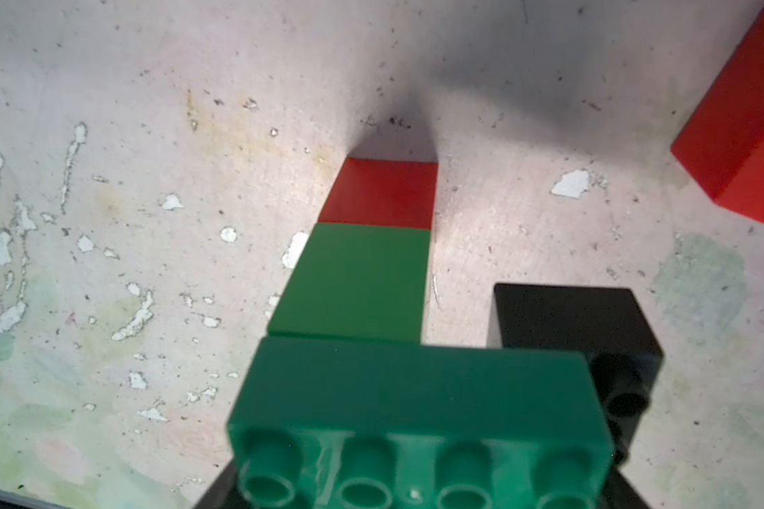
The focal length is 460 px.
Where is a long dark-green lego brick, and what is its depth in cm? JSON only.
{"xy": [324, 390], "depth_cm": 7.7}
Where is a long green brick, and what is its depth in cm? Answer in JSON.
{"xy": [451, 448], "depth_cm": 7.2}
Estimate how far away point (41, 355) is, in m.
0.230
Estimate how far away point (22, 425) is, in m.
0.262
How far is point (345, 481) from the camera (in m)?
0.071
